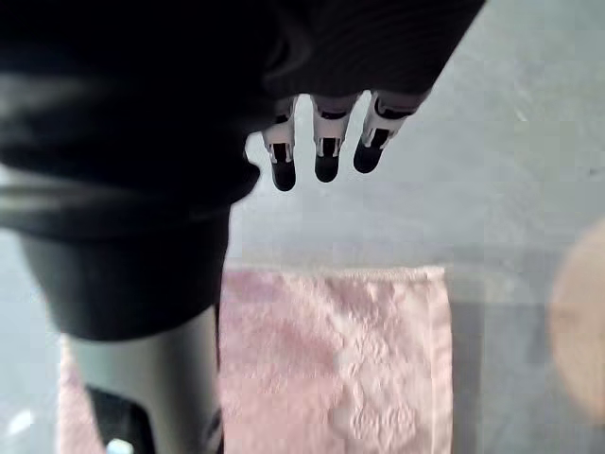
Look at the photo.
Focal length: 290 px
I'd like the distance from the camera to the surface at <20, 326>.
Roughly 315 millimeters.
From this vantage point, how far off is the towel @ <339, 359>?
319 millimeters or so.
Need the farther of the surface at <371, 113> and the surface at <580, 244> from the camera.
Looks like the surface at <580, 244>.
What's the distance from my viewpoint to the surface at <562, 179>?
Maybe 345 millimeters.
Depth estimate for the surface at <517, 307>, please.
Maybe 330 millimeters.
